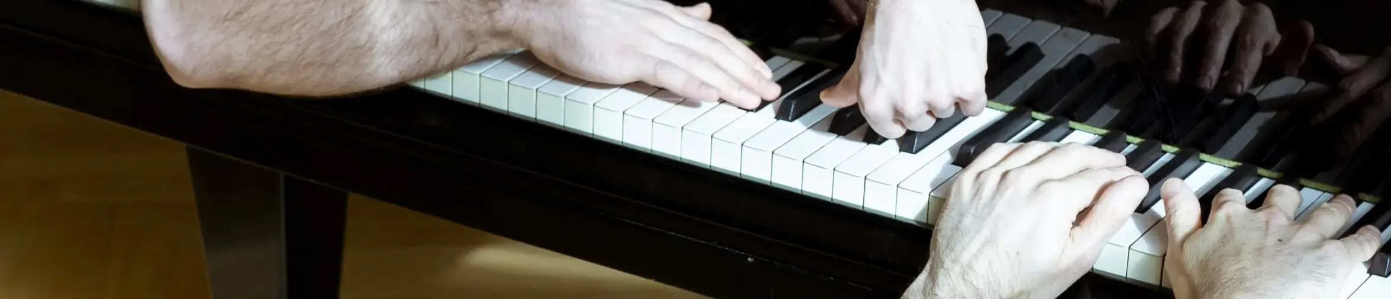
**From the camera, how far is the white piano key @ (x=689, y=114)?**
5.5 ft

